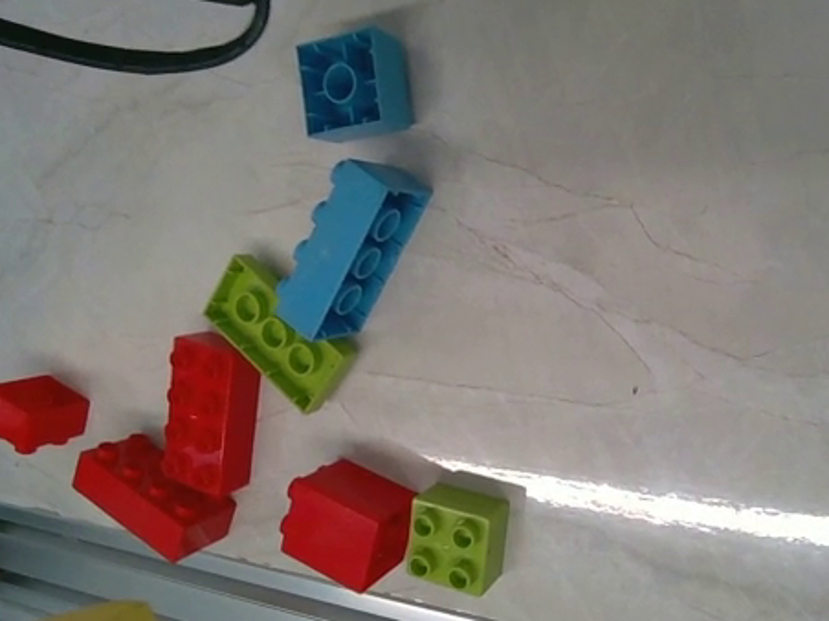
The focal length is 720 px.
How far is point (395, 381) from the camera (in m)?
0.28
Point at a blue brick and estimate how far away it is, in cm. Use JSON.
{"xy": [365, 222], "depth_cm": 24.1}
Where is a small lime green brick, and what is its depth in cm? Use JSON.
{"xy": [455, 524], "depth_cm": 25.8}
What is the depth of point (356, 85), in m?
0.24
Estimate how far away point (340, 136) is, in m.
0.26
